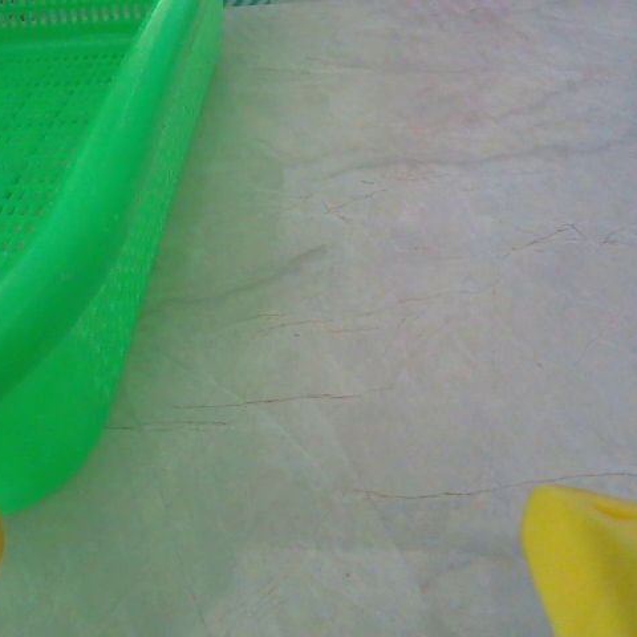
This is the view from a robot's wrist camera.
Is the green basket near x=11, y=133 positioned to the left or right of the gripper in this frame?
Left.
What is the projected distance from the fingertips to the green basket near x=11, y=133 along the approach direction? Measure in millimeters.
233 mm.
